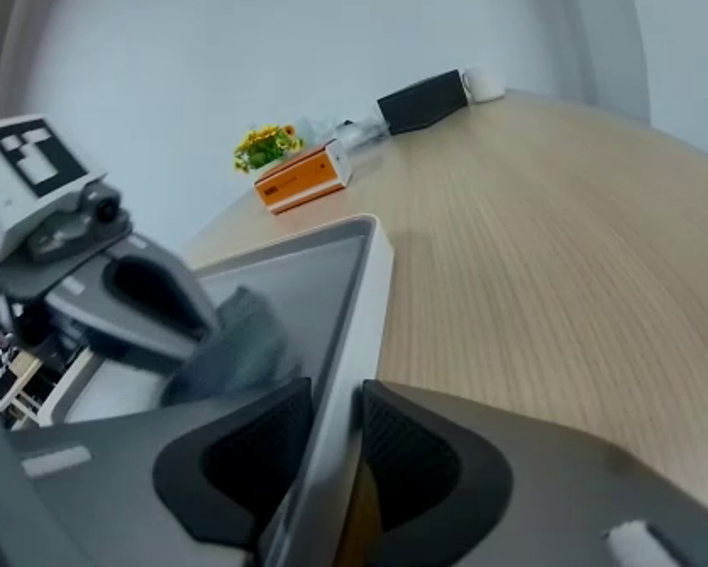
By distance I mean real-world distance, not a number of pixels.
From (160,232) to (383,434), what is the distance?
63.77 inches

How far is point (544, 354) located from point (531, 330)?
0.015 meters

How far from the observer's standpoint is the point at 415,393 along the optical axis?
3.67 inches

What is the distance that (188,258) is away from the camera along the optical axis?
520mm

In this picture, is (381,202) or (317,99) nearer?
(381,202)

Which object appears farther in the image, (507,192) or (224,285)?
(224,285)

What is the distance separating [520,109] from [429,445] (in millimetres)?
556

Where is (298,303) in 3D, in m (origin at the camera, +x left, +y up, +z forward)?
(0.040, -0.015, 0.183)

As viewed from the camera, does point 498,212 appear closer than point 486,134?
Yes

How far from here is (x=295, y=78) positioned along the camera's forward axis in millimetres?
674

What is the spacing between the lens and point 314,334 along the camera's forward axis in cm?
15.3

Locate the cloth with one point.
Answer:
(239, 344)

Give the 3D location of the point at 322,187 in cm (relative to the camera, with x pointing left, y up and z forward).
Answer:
(5.1, 15.9, 40.0)

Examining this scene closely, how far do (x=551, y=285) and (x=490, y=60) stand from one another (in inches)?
32.62

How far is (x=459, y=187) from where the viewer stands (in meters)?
0.245

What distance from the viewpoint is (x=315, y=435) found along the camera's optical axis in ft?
0.328

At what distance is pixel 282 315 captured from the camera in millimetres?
182

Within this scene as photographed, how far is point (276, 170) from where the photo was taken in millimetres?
408
